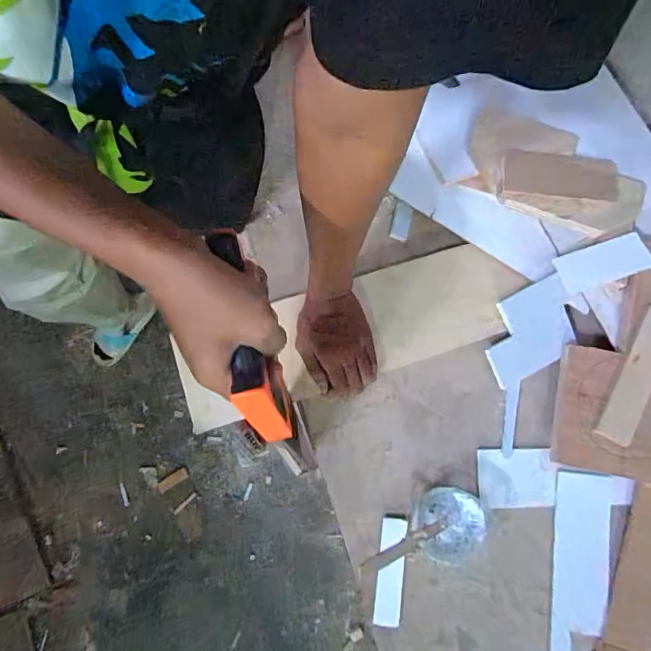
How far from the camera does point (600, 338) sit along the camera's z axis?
0.550m

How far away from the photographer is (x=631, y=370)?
1.742ft

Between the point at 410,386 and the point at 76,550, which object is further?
the point at 76,550

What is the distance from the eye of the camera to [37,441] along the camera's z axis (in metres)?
1.210

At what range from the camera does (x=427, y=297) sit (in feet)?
1.862

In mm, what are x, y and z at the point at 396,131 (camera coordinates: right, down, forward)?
(45, -123, 268)

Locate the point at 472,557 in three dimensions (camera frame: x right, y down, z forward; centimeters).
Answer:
(17.5, 27.7, 50.4)

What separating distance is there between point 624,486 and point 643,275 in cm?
26.8

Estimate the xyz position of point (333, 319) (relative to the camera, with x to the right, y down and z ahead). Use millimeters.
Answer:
(9, -7, 491)

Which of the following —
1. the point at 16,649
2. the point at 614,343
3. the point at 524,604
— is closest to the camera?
the point at 524,604

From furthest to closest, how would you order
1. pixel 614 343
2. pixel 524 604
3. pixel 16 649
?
pixel 16 649 > pixel 614 343 > pixel 524 604

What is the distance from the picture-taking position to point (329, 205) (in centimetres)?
32.1

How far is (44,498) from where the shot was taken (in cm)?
116.3

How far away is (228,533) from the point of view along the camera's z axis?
1188mm

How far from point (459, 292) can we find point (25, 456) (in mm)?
1257

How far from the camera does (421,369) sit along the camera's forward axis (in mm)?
550

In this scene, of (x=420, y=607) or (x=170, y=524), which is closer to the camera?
(x=420, y=607)

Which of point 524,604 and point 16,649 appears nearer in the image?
point 524,604

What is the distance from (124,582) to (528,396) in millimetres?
1145

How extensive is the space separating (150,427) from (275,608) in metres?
0.603

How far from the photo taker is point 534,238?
0.575 metres

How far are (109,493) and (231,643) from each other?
50.8 cm

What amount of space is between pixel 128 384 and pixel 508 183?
114.8cm
